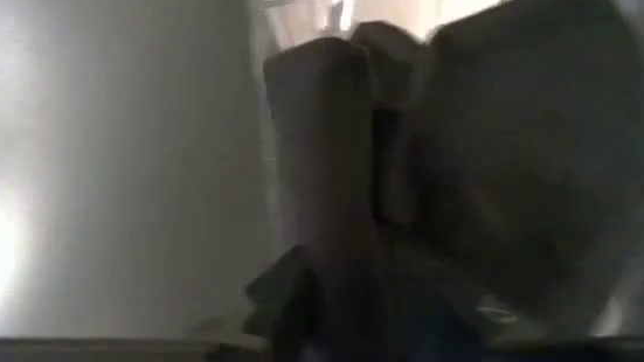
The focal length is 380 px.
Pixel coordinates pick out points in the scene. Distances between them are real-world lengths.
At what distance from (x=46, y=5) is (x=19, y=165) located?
98mm

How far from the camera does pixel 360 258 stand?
92mm

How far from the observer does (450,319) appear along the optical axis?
0.217ft

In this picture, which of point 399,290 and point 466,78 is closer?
point 399,290

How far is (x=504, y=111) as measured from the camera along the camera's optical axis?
0.154 meters

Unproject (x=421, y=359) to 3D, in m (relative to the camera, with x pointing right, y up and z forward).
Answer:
(0.021, -0.038, 0.080)

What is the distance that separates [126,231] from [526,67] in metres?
0.228

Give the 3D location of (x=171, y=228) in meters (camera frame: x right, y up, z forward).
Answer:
(-0.090, -0.028, 0.223)

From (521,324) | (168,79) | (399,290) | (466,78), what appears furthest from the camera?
(168,79)

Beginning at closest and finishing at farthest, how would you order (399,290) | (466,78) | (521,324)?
(521,324), (399,290), (466,78)

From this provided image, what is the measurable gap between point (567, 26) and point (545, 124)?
40mm

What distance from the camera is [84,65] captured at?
0.713 ft

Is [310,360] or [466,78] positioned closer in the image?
[310,360]

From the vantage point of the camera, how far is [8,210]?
238 millimetres

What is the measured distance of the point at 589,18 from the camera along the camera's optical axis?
0.156 m

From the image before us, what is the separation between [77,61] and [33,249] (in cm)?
12.5

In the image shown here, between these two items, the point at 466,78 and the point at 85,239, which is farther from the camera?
the point at 85,239

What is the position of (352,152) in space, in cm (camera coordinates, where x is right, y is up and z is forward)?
(0.7, 0.7, 9.4)

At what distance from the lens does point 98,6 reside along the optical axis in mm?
212

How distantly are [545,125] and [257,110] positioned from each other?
13.7 cm

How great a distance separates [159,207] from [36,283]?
10.8 cm

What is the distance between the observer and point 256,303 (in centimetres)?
6.8

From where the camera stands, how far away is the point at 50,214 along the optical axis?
23.4 cm
